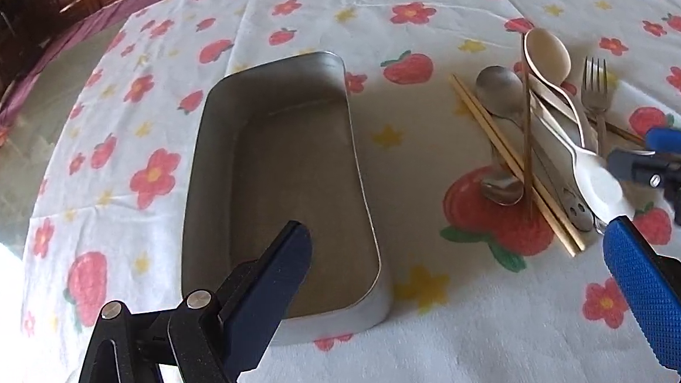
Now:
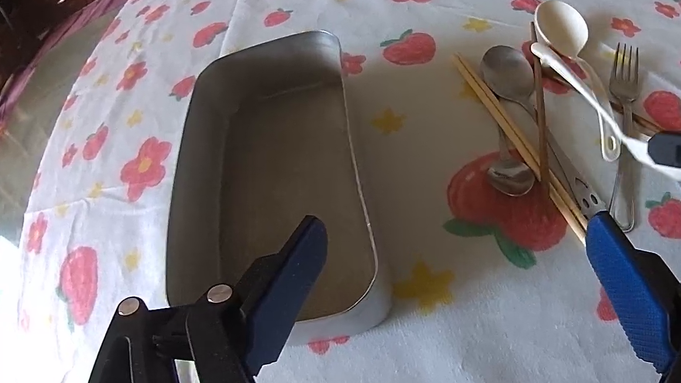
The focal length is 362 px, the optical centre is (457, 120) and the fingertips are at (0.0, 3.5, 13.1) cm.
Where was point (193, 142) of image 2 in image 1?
[205, 155]
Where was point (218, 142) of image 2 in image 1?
[227, 155]
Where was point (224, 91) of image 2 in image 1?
[233, 107]
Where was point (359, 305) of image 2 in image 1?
[360, 305]
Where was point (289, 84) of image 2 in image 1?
[295, 101]
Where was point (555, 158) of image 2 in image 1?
[544, 170]
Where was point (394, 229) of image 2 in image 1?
[395, 235]
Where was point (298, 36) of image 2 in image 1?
[303, 57]
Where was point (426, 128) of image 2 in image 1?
[424, 143]
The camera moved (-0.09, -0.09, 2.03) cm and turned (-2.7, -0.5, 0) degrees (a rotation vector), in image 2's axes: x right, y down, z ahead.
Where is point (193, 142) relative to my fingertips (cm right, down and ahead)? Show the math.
Same point in image 1: (205, 155)
Lens distortion: too large to triangulate
Estimated depth: about 20.1 cm
Right of the camera: about -18.2 cm
Down from the camera: about 1.5 cm
From the fingertips = (right, down, depth) - fingertips = (-18.2, 1.5, 20.1) - (0.0, 3.5, 13.1) = (-18.2, -2.0, 7.0) cm
Between the fingers? no
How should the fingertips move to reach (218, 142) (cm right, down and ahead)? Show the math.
Same point in image 1: (227, 155)
Lens distortion: too large to triangulate
Estimated depth: about 24.1 cm
Right of the camera: about -19.0 cm
Down from the camera: about 1.8 cm
From the fingertips = (right, down, depth) - fingertips = (-19.0, 1.8, 24.1) - (0.0, 3.5, 13.1) = (-19.0, -1.7, 11.0) cm
Between the fingers? no
